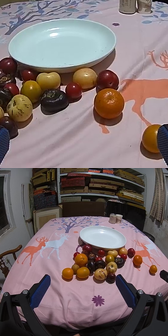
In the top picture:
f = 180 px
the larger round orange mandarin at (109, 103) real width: 1.8 in
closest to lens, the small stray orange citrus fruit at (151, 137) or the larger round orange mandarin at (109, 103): The small stray orange citrus fruit
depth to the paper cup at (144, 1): 25.0 in
